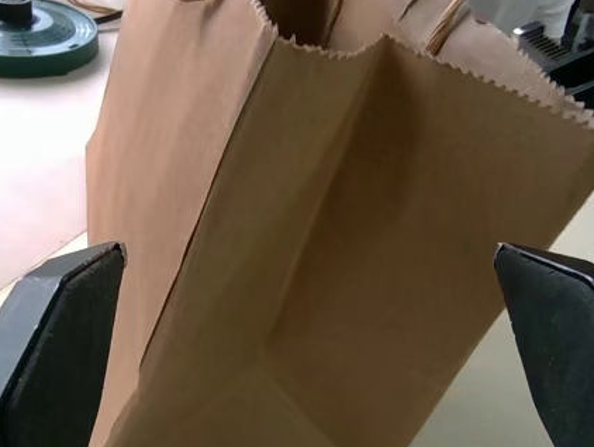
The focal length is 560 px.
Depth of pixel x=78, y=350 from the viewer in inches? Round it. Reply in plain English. The distance between the lens and pixel x=78, y=350 is 3 inches.
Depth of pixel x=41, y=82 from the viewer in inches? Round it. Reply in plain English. The distance between the lens and pixel x=41, y=82 is 15 inches.
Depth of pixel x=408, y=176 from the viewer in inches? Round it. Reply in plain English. The distance between the lens and pixel x=408, y=176 is 5 inches.
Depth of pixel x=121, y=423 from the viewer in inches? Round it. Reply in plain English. The distance between the lens and pixel x=121, y=423 is 5 inches.
